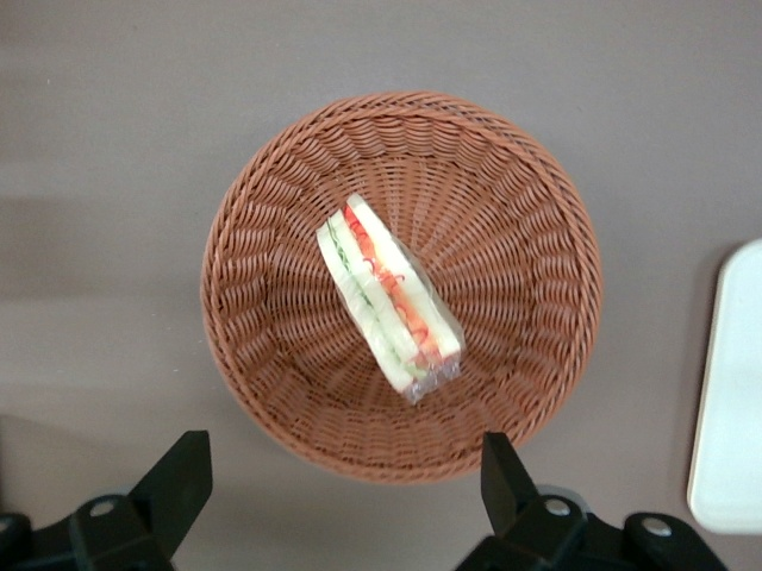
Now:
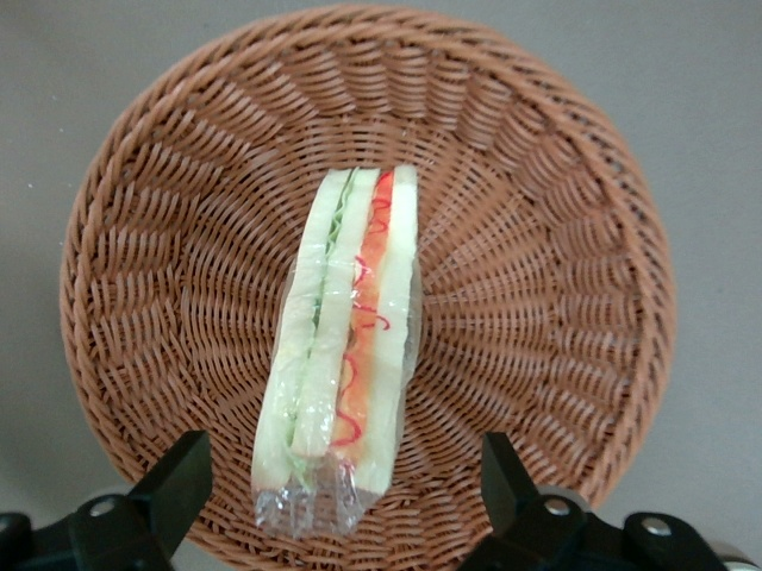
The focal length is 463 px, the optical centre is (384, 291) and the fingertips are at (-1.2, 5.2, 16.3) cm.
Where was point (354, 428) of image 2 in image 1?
[423, 332]
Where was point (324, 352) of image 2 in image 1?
[382, 311]
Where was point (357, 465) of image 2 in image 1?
[436, 348]
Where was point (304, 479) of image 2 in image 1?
[419, 370]
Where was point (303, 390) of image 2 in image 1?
[386, 334]
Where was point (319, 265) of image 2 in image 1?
[349, 278]
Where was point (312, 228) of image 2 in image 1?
[332, 264]
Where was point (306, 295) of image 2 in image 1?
[355, 295]
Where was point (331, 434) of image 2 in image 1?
[414, 343]
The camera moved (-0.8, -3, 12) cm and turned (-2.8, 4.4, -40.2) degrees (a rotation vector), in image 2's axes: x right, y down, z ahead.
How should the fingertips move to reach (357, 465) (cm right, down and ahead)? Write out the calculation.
Match in image 1: (436, 348)
Lens distortion: small
With the camera's turn undone = (436, 348) rotated by (2.8, -4.4, 40.2) degrees = (362, 335)
Shift in y = 335 − 465 = -130 px
Pixels from centre = 335 − 291 = 44 px
Depth = (focal length × move down − pixels from centre × move ahead) ÷ shift = (463 × (-3) − 44 × 12) ÷ (-130) = (-1389 − 528) ÷ (-130) = -1917 ÷ (-130) = 14.7 cm
Right of the camera = (x − centre x) × depth ÷ focal length = (357 − 384) × 14.7 ÷ 463 = -0.9 cm
Down from the camera = (y − centre y) × depth ÷ focal length = (465 − 291) × 14.7 ÷ 463 = 5.5 cm
From the fingertips = (right, down, depth) − fingertips = (-0.9, 5.5, 14.7) − (-1.2, 5.2, 16.3) = (0.3, 0.3, -1.6) cm
If I closed now, would that point be between the fingertips? yes
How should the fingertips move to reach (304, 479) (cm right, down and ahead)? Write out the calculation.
Match in image 1: (419, 370)
Lens distortion: small
With the camera's turn undone = (419, 370) rotated by (2.8, -4.4, 40.2) degrees = (335, 341)
Shift in y = 341 − 479 = -138 px
Pixels from centre = 341 − 291 = 50 px
Depth = (focal length × move down − pixels from centre × move ahead) ÷ shift = (463 × (-3) − 50 × 12) ÷ (-138) = (-1389 − 600) ÷ (-138) = -1989 ÷ (-138) = 14.4 cm
Right of the camera = (x − centre x) × depth ÷ focal length = (304 − 384) × 14.4 ÷ 463 = -2.5 cm
Down from the camera = (y − centre y) × depth ÷ focal length = (479 − 291) × 14.4 ÷ 463 = 5.8 cm
From the fingertips = (right, down, depth) − fingertips = (-2.5, 5.8, 14.4) − (-1.2, 5.2, 16.3) = (-1.3, 0.6, -1.9) cm
If I closed now, would that point be between the fingertips? yes
